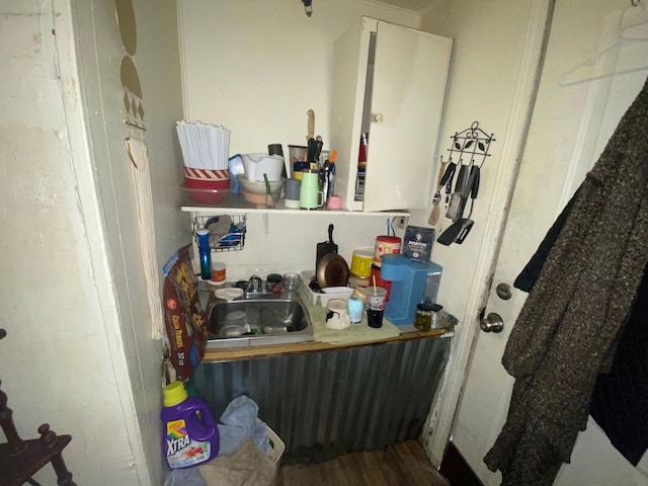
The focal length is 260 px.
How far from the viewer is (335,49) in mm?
1258

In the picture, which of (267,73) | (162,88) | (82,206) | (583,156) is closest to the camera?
(82,206)

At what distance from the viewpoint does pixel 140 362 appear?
687 millimetres

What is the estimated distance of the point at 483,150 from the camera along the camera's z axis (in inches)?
41.6

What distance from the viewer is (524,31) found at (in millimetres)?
883

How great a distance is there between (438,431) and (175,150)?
6.05ft

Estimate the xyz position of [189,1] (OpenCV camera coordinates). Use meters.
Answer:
(-0.58, -1.05, 1.12)

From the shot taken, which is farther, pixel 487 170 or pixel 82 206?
pixel 487 170

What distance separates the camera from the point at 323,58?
1.33 m

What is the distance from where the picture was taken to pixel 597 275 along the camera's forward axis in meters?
0.61

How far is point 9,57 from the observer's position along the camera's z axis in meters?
0.43

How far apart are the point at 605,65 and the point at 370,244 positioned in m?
1.18

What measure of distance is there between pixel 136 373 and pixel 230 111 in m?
1.18

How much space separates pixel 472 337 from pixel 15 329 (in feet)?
4.78

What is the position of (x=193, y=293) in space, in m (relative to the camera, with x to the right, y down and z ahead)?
(-0.55, 0.21, 1.09)

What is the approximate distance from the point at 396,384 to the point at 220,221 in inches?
47.8

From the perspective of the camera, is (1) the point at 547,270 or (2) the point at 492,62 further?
(2) the point at 492,62

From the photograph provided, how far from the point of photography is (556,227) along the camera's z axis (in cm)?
75

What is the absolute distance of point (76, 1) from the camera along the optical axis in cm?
44

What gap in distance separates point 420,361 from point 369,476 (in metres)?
0.65

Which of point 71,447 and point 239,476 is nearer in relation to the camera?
point 71,447

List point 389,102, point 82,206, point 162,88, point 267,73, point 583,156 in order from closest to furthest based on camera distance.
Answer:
point 82,206 → point 583,156 → point 162,88 → point 389,102 → point 267,73

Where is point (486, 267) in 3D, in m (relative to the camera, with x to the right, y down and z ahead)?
(0.67, 0.10, 1.06)
